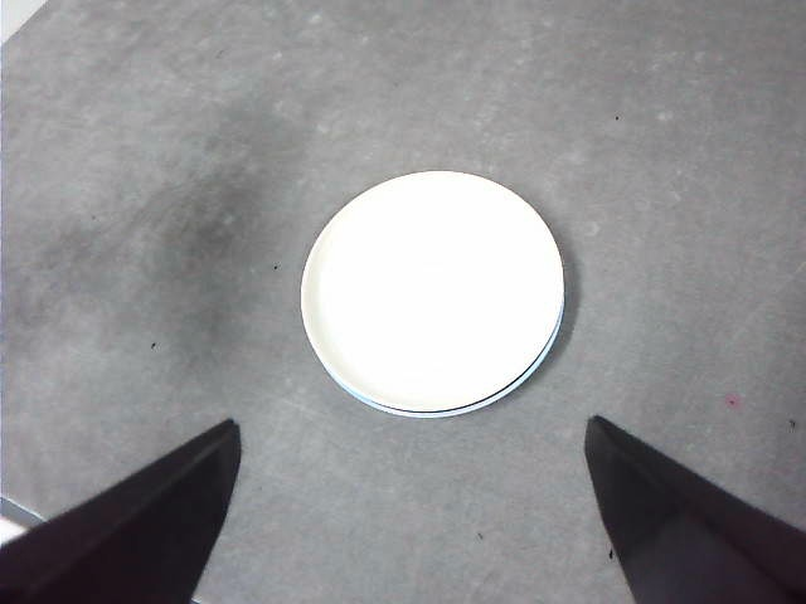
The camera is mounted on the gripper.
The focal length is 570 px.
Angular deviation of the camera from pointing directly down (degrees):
30
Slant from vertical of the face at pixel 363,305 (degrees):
84
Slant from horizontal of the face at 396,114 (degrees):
0
